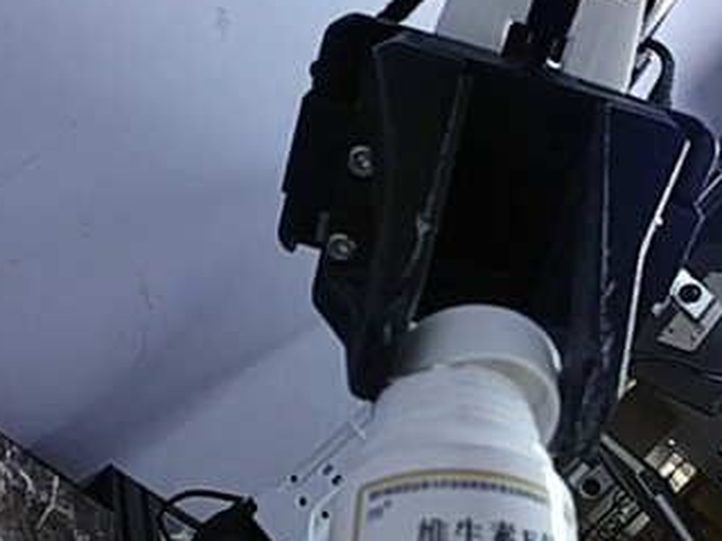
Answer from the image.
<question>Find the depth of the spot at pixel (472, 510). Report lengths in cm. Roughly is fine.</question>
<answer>9 centimetres</answer>
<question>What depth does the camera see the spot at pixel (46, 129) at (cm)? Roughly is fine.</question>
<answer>62 centimetres</answer>
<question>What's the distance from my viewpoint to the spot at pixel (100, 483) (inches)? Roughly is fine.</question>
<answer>29 inches</answer>
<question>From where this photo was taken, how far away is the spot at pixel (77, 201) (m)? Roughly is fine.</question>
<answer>0.65 metres</answer>
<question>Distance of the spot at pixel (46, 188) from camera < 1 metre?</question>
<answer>yes</answer>
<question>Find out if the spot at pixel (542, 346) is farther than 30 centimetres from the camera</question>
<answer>no</answer>
